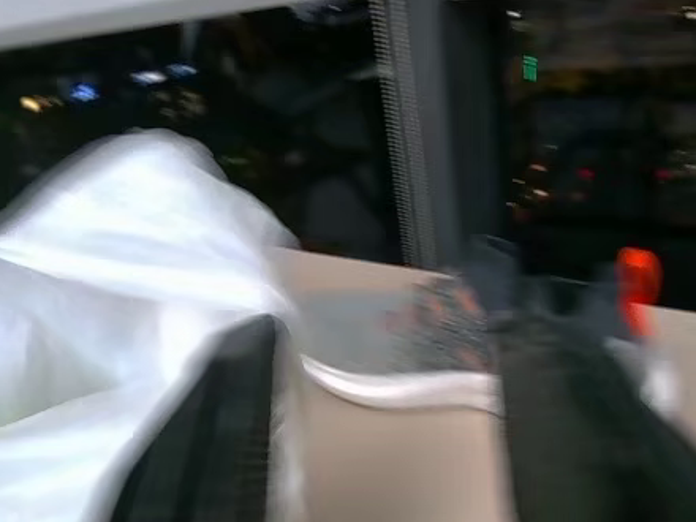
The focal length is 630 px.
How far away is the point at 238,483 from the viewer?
0.065 metres

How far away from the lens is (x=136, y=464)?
0.068 metres

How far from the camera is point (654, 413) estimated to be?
0.072 meters

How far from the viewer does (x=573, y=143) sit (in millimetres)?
877

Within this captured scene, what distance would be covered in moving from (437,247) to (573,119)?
0.259 meters

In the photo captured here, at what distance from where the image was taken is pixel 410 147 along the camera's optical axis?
79.1 cm

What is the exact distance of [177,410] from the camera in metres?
0.074

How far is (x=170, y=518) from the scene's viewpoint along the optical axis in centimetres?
6.2

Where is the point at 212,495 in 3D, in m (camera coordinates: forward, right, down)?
(0.064, -0.014, 0.025)

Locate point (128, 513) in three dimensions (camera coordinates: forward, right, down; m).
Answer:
(0.063, -0.023, 0.026)

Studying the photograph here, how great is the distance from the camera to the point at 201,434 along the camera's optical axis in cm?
7.1

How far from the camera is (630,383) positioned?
76 millimetres

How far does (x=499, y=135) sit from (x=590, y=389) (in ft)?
2.813

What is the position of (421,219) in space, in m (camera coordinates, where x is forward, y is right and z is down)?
(0.824, 0.095, -0.055)
